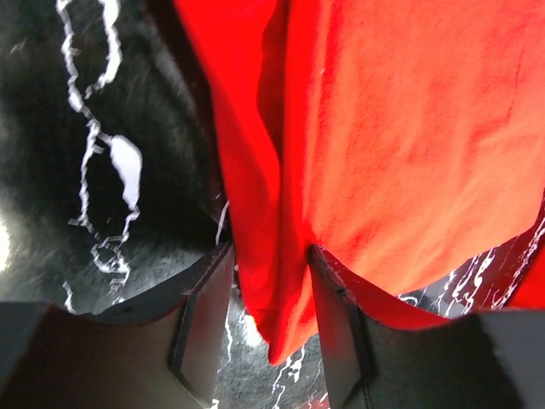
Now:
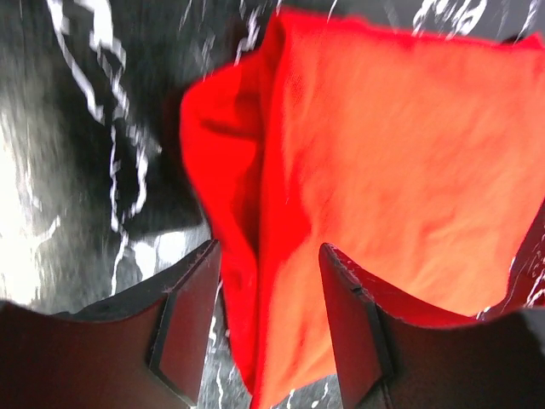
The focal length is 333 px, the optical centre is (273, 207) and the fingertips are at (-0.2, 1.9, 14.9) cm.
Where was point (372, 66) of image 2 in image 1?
out of view
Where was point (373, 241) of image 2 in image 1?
[418, 144]
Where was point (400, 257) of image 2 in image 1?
[447, 167]
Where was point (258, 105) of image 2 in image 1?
out of view
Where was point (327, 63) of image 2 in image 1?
out of view
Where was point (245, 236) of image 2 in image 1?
[269, 133]
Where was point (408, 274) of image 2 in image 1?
[453, 189]
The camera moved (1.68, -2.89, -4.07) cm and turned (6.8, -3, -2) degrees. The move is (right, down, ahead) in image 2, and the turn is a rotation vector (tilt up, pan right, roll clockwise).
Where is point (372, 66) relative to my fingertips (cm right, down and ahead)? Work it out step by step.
Match in image 1: out of view, so can't triangulate
Depth ≈ 14.9 cm
Right of the camera = (x - centre x) × depth / focal length = (372 - 273) × 14.9 / 333 = 4.4 cm
Down from the camera = (y - centre y) × depth / focal length = (66 - 207) × 14.9 / 333 = -6.3 cm
Offset = (right, down, depth) - fingertips = (4.4, -6.3, 14.9) - (-0.2, 1.9, 14.9) = (4.6, -8.2, 0.0) cm
Between the fingers? no
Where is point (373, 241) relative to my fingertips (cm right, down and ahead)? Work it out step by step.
Match in image 1: (418, 144)
Lens distortion: small
Corrected for the turn = (418, 144) rotated by (-6.8, 3, 2) degrees = (438, 189)
Shift in x = 438 - 373 = 65 px
Pixels from centre = 438 - 273 = 165 px
Depth = (focal length × move right - pixels from centre × move ahead) / shift = (333 × 1.68 - 165 × (-4.07)) / 65 = (559.44 - (-671.55)) / 65 = 1230.99 / 65 = 18.9 cm
Right of the camera = (x - centre x) × depth / focal length = (373 - 273) × 18.9 / 333 = 5.7 cm
Down from the camera = (y - centre y) × depth / focal length = (241 - 207) × 18.9 / 333 = 1.9 cm
Offset = (right, down, depth) - fingertips = (5.7, 1.9, 18.9) - (-0.2, 1.9, 14.9) = (5.9, 0.0, 4.0) cm
Between the fingers? no
